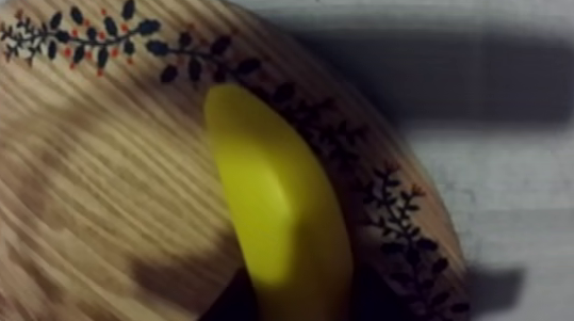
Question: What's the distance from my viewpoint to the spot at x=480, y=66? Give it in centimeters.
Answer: ~8.2 cm

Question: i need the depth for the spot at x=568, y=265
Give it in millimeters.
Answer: ~94 mm

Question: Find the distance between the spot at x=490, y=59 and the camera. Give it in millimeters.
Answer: ~81 mm

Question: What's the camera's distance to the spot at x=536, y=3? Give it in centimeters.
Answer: ~7.4 cm

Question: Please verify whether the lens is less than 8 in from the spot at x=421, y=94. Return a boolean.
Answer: True

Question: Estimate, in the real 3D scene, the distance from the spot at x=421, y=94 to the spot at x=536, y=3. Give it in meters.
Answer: ~0.035 m

